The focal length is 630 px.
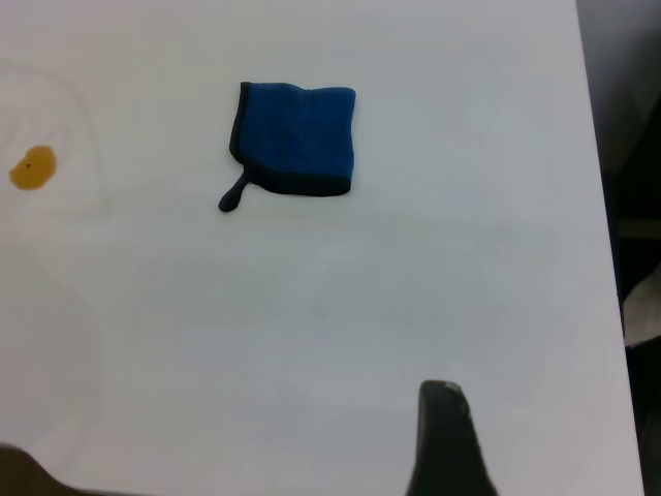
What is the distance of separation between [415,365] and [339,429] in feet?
0.252

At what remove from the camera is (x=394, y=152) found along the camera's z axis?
0.586 m

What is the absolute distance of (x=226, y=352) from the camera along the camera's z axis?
0.489 metres

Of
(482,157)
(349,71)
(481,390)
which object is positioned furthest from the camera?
(349,71)

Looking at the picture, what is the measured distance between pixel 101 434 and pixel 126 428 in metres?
0.018

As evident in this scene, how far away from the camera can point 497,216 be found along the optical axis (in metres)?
0.552

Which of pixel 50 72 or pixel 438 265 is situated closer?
pixel 438 265

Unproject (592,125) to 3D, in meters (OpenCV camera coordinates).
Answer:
(0.253, -0.121, 0.600)

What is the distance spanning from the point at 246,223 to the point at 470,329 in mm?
208

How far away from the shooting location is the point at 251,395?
1.549ft

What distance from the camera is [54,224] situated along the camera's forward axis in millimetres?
545

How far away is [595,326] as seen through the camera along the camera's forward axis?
1.643 ft

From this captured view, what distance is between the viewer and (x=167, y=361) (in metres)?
0.485

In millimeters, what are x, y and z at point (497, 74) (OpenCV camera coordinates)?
(173, -179, 634)

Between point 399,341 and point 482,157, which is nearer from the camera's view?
point 399,341

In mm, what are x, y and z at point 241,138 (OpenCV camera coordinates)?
(-78, -106, 584)

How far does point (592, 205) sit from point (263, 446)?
0.349m

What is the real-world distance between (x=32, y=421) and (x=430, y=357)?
299mm

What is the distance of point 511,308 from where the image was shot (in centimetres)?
50.8

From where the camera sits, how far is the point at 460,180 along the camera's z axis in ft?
1.871

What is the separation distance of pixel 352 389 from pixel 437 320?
89mm

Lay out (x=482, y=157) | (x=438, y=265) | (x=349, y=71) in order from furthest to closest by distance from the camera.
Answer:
(x=349, y=71) → (x=482, y=157) → (x=438, y=265)

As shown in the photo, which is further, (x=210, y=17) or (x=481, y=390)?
(x=210, y=17)
